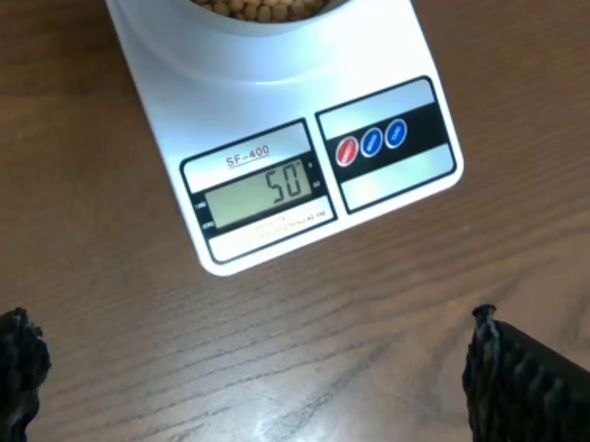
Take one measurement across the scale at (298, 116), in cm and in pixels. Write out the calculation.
Physical size: about 15.1 cm
Edge pixels: (141, 97), (410, 0)
Size in the image = sqrt((410 - 141)^2 + (97 - 0)^2) = 286 px
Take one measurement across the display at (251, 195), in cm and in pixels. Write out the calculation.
Physical size: about 5.1 cm
Edge pixels: (211, 211), (306, 175)
Size in the image = sqrt((306 - 211)^2 + (211 - 175)^2) = 102 px
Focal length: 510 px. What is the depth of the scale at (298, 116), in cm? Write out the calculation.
Distance = focal length * physical size / size in the image = 510 * 15.1 / 286 = 26.9 cm
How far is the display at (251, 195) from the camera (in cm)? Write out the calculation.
Distance = focal length * physical size / size in the image = 510 * 5.1 / 102 = 25.5 cm
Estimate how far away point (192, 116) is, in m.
0.25
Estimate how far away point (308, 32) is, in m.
0.24
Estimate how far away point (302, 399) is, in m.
0.27
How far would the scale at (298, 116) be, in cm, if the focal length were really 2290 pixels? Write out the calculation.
Distance = focal length * physical size / size in the image = 2290 * 15.1 / 286 = 120.9 cm
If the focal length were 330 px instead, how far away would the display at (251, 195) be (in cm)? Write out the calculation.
Distance = focal length * physical size / size in the image = 330 * 5.1 / 102 = 16.5 cm
